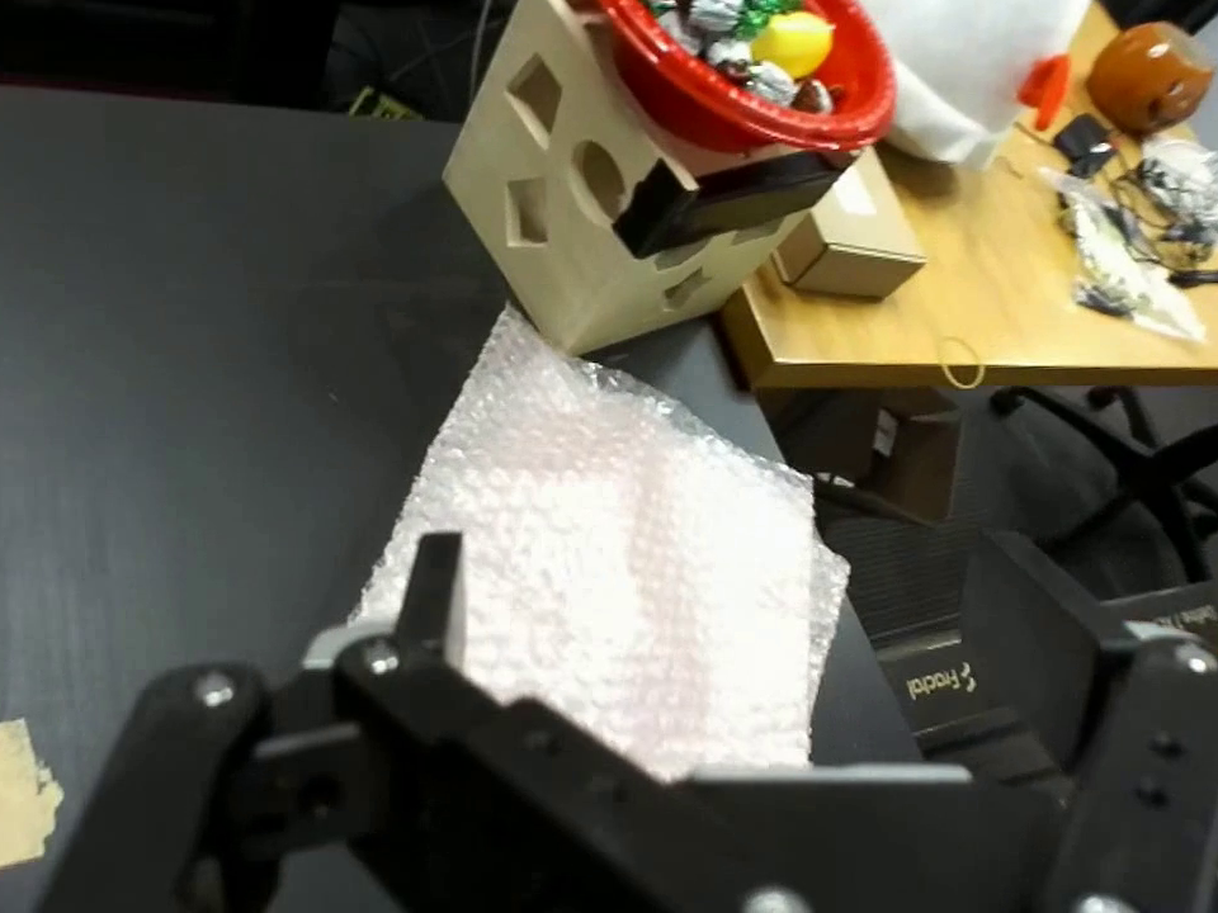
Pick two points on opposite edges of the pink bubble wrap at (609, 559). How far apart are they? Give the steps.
Physical span ~ 23.8 cm
Endpoints: (424, 461), (822, 672)
Span in the image = sqrt((822 - 424)**2 + (672 - 461)**2) = 450 px
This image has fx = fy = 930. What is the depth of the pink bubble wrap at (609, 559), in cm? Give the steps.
Distance = focal length * physical span / span in the image = 930 * 23.8 / 450 = 49.2 cm
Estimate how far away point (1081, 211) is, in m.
0.821
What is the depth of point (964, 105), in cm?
68.6
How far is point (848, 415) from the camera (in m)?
1.114
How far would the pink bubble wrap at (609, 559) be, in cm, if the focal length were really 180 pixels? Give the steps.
Distance = focal length * physical span / span in the image = 180 * 23.8 / 450 = 9.5 cm
